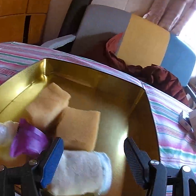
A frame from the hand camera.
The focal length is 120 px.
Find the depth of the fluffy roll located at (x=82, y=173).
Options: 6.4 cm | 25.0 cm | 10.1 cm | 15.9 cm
10.1 cm
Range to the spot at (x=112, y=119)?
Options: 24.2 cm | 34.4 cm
24.2 cm
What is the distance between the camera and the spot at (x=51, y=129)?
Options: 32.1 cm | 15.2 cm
15.2 cm
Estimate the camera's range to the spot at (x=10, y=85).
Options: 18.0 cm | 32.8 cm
18.0 cm
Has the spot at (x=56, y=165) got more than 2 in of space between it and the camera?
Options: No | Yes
Yes
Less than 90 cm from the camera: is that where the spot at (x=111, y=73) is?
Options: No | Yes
Yes
